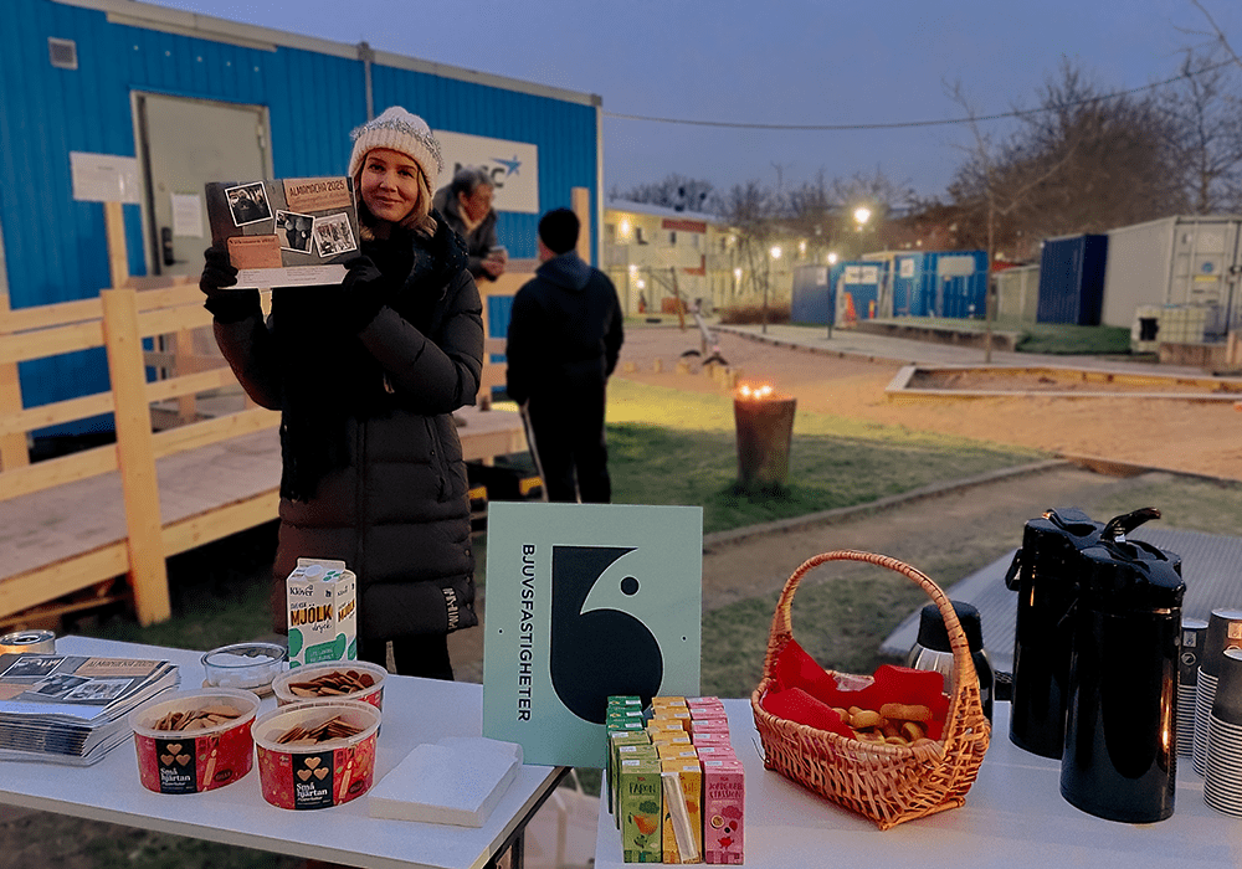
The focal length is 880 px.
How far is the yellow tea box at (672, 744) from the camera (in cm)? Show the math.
Edge pixels: (656, 749), (693, 746)
True span: about 5.4 cm
Apparent span = sqrt((693 - 656)^2 + (749 - 746)^2) = 37 px
Depth = focal length * true span / apparent span = 880 * 5.4 / 37 = 128.4 cm
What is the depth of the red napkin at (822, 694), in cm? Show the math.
Edge pixels: (775, 677), (946, 718)
True span: about 28.7 cm
Apparent span = sqrt((946 - 775)^2 + (718 - 677)^2) = 176 px
Depth = focal length * true span / apparent span = 880 * 28.7 / 176 = 143.5 cm
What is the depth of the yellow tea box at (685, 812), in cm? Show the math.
Edge pixels: (681, 758), (683, 862)
True span: about 14.0 cm
Apparent span = sqrt((683 - 681)^2 + (862 - 758)^2) = 104 px
Depth = focal length * true span / apparent span = 880 * 14.0 / 104 = 118.5 cm
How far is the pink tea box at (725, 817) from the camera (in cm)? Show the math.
Edge pixels: (724, 759), (725, 863)
True span: about 14.0 cm
Apparent span = sqrt((725 - 724)^2 + (863 - 759)^2) = 104 px
Depth = focal length * true span / apparent span = 880 * 14.0 / 104 = 118.5 cm
